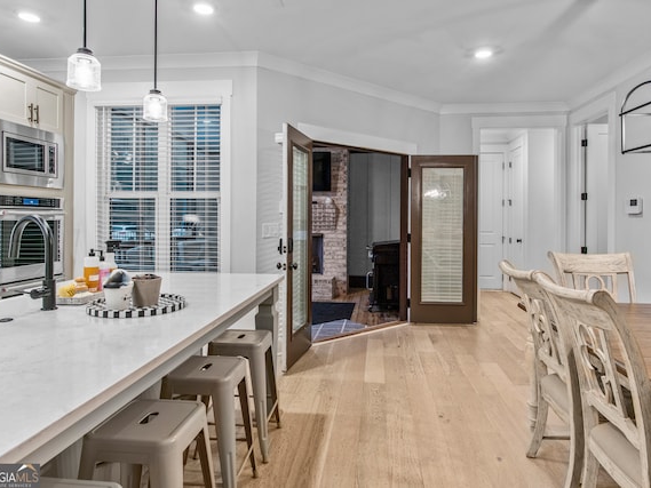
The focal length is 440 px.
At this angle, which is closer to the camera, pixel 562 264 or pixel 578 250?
pixel 562 264

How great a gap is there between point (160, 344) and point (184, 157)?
120 inches

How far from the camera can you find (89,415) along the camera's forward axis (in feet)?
2.92

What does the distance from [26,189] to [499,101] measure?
188 inches

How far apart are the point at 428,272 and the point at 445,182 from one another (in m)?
1.06

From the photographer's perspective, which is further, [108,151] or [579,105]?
[579,105]

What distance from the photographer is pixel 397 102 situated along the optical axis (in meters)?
4.90

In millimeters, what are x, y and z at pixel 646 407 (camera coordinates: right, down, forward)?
(852, 433, 1162)

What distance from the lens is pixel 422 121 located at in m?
5.16

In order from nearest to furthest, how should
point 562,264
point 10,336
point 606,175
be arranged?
point 10,336
point 562,264
point 606,175

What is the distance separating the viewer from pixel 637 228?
3.92m

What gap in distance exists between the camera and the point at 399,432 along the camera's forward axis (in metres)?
2.43

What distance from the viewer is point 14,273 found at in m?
3.20

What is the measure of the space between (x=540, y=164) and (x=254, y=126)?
483cm

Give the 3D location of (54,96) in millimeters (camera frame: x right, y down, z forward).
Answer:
(-2190, -1193, 3630)

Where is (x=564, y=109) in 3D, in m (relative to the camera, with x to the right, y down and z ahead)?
(2.82, -1.59, 5.19)

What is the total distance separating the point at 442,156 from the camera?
16.6 ft

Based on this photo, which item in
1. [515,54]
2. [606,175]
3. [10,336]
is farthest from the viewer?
[606,175]

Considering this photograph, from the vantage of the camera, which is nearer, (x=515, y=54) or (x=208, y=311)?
(x=208, y=311)

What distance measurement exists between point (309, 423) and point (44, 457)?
1.97 metres

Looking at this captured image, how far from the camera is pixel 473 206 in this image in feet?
16.6

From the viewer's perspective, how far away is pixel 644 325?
1.88 metres

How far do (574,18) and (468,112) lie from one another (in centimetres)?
215
